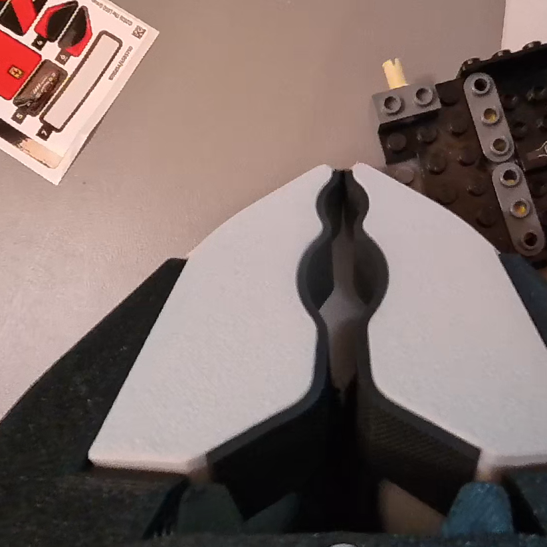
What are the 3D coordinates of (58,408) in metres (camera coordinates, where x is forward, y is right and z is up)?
(0.078, -0.027, -0.017)

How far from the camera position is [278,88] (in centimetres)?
14.7

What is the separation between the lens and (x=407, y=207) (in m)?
0.105

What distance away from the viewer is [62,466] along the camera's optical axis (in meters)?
0.071

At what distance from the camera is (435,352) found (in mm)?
77

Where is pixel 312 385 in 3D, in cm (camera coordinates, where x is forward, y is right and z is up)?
(7.5, 0.6, -1.5)

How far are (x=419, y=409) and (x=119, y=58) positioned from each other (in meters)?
0.134

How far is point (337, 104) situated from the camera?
0.473 ft

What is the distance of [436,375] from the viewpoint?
0.242 ft

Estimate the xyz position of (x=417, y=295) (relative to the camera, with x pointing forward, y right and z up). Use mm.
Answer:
(86, 24, -3)

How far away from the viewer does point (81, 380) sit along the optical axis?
0.266 feet

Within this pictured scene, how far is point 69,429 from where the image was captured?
0.075m

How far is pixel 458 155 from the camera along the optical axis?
0.410 ft
